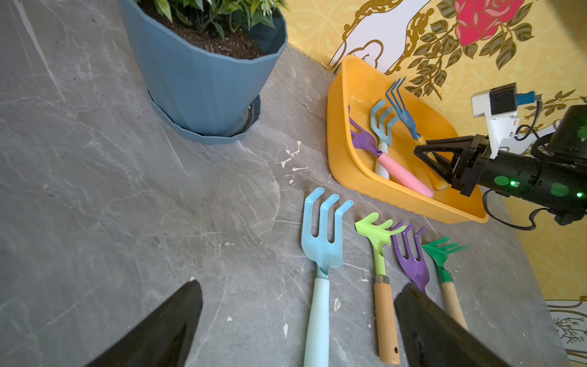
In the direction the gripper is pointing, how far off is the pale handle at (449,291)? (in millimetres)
The pale handle at (449,291): 159 mm.
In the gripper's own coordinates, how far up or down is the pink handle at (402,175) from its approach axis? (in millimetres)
Go 67 mm down.
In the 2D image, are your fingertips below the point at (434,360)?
No.
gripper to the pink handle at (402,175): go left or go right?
Right, that's it.
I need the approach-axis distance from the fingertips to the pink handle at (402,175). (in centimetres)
Roughly 25.5 cm ahead of the tips.
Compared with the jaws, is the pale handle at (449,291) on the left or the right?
Right for the pale handle at (449,291).
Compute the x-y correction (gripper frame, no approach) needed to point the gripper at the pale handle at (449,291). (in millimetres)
Shift 254 mm right and 220 mm down.
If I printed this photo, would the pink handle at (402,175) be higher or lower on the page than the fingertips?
In the photo, the pink handle at (402,175) appears higher than the fingertips.
